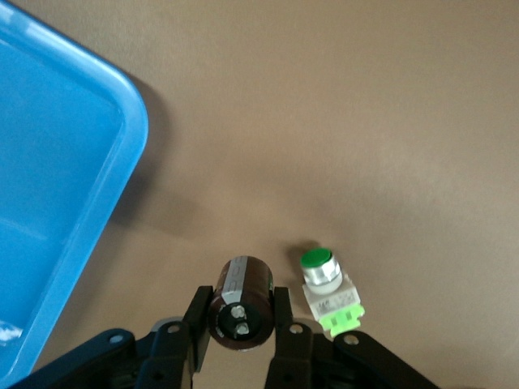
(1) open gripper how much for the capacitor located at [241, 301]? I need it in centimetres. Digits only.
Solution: 2.8
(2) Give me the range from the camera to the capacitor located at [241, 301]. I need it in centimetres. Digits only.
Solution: 13.7
